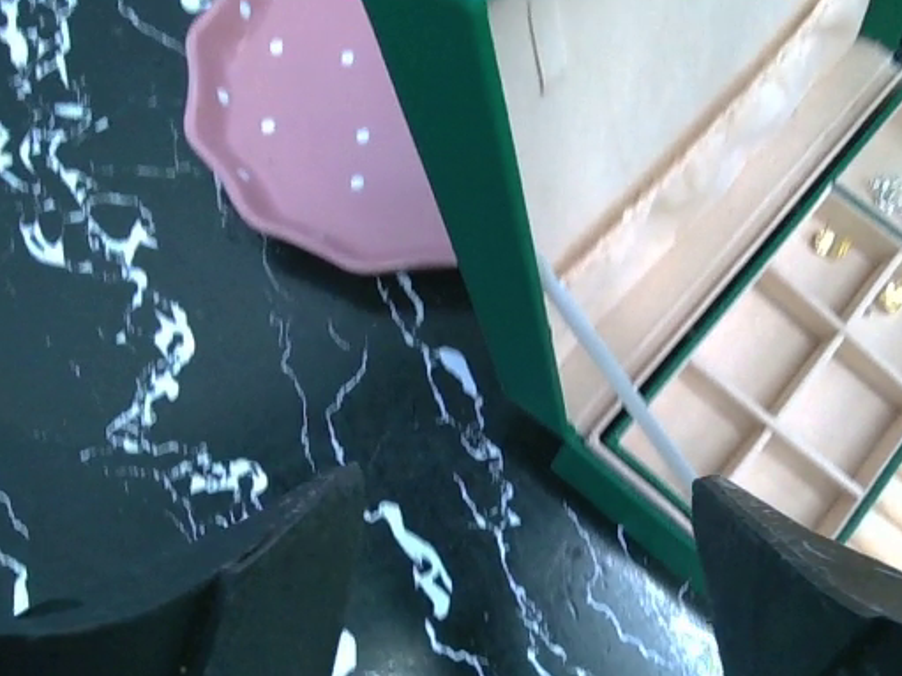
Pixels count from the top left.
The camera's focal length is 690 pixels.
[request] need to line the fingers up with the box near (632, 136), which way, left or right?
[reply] Right
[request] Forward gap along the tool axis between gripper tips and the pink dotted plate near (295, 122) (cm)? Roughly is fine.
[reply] 23 cm
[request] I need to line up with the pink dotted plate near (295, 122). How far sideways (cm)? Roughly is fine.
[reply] 11 cm to the left
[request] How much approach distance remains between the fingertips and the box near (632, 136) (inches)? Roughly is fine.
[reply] 4 in
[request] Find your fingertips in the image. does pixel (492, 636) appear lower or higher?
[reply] Lower
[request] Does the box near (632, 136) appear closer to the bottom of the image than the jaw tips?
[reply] No
